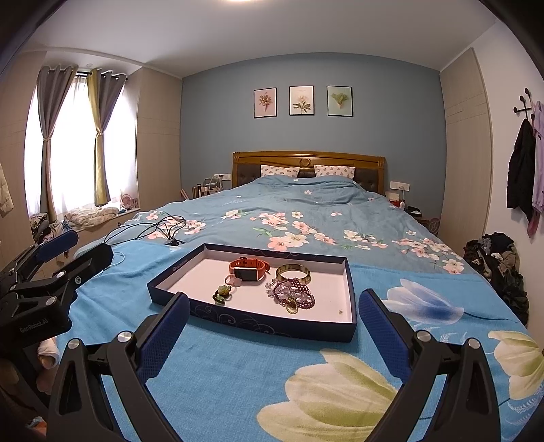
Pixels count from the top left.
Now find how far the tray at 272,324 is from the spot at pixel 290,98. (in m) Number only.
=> 2.55
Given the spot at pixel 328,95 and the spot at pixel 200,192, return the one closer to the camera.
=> spot at pixel 328,95
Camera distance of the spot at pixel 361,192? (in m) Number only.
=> 1.78
